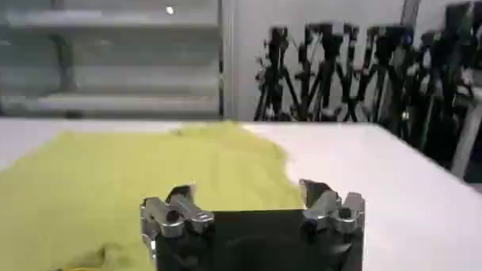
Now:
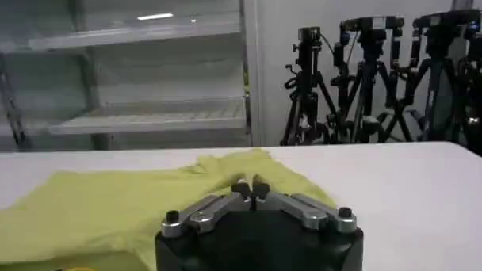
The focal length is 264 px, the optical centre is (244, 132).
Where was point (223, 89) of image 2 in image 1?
[199, 78]
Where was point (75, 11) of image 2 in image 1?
out of view
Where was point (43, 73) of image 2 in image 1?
[20, 48]
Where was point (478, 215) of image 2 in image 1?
[376, 165]
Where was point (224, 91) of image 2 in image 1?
[199, 80]
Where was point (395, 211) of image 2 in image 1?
[323, 162]
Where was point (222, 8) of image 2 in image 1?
[201, 2]
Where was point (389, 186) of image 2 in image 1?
[324, 149]
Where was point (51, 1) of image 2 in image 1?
out of view
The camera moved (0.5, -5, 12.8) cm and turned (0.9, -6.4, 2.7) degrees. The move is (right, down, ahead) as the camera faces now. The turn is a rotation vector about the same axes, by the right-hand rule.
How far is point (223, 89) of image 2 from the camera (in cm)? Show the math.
Same point in image 1: (199, 78)
Lens distortion: small
Corrected for the turn = (199, 78) rotated by (-0.9, 6.4, -2.7) degrees = (227, 84)
Disparity in y = 84 - 89 = -5 px, too small to triangulate
Depth ≈ 140.4 cm
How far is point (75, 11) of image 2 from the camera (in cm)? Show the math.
Same point in image 1: out of view, so can't triangulate
Depth ≈ 136.7 cm
